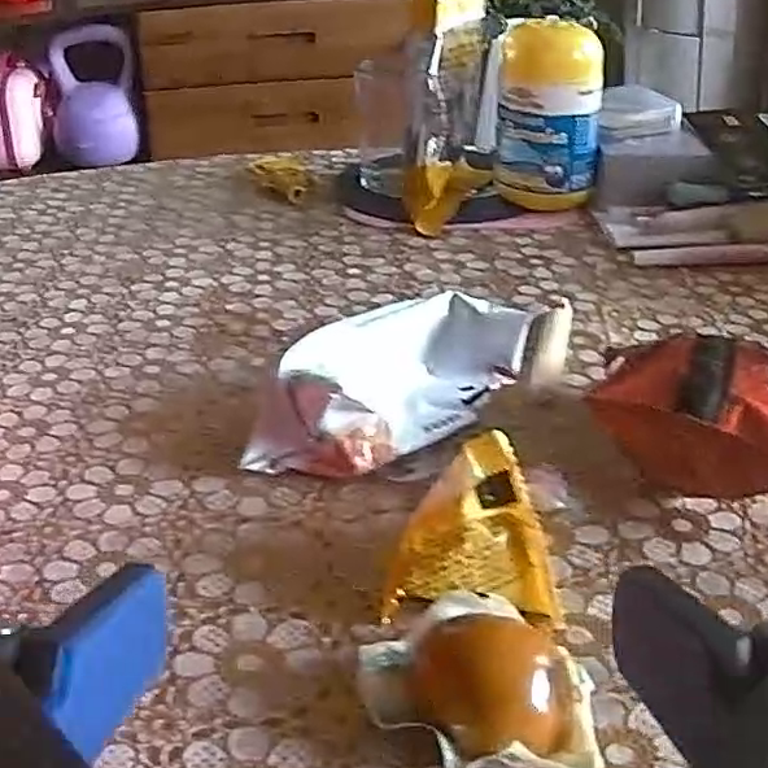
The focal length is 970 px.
Which side of the red-brown bag at (702, 420) do I nudge, right or left, so it ends up closer to the middle of the image? right
Which would a lidar pulse from the camera bounce back from sooner: the wrapper at (488, 686) or the yellow-lidded jar at (549, 116)? the wrapper
Does `assert z(the wrapper at (488, 686)) <= z(the yellow-lidded jar at (549, 116))` pass, with z the distance along the camera's optical axis? yes
